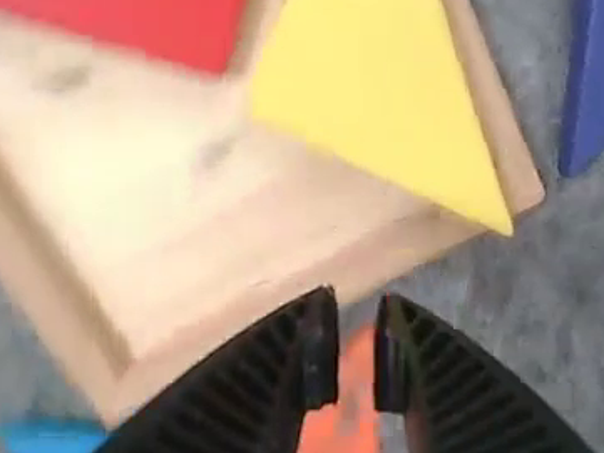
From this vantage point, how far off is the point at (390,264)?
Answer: Roughly 190 millimetres.
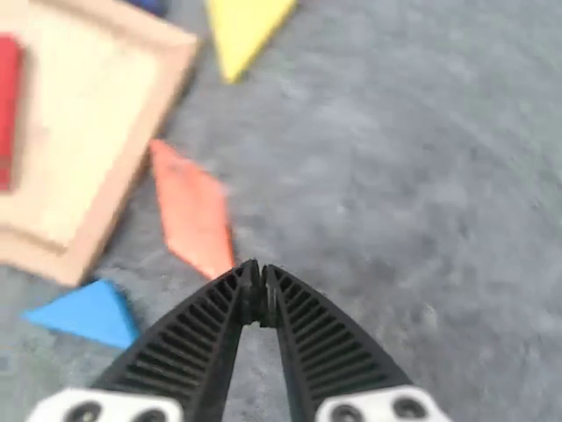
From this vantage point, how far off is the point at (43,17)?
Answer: Roughly 178 millimetres.
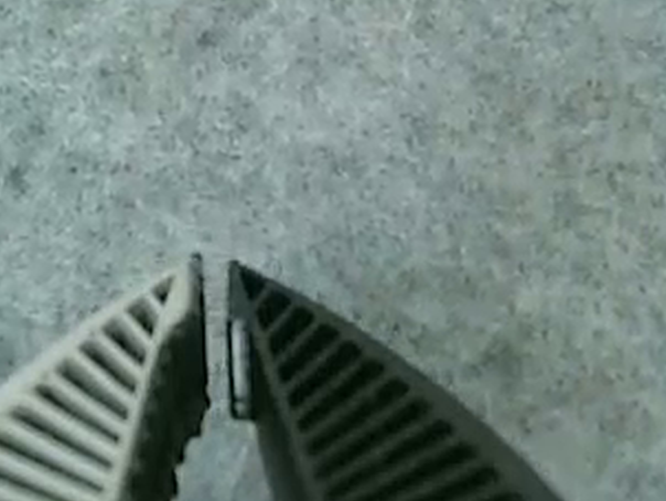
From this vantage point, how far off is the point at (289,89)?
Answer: Roughly 190 millimetres.
